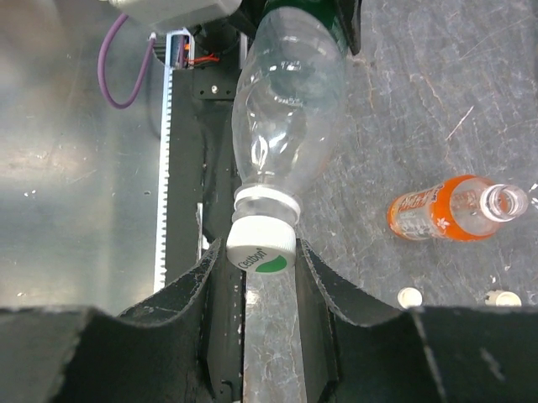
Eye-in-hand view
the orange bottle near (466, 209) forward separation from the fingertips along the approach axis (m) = 0.098
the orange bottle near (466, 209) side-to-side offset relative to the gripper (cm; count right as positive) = 17.7
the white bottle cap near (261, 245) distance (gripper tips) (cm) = 2.0
